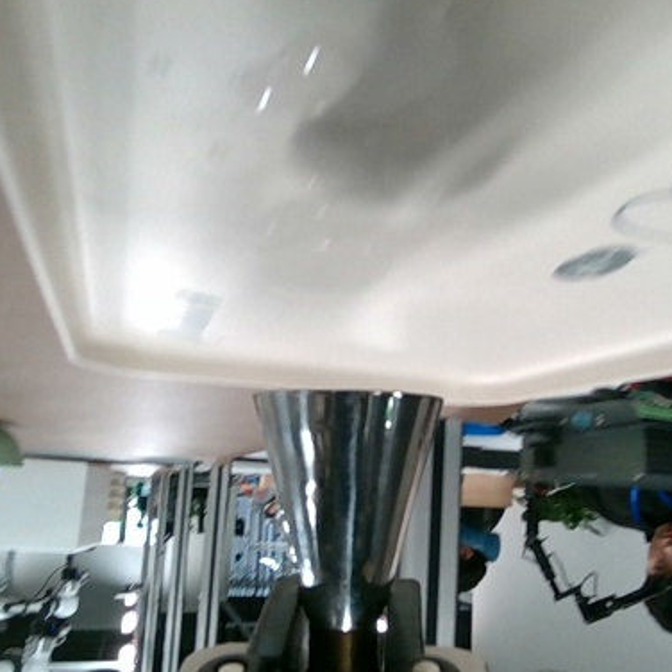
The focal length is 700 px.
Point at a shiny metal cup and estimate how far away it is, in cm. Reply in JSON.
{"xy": [344, 451], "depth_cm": 13.0}
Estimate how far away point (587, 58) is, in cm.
10.2
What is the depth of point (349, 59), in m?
0.105
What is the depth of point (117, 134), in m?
0.131
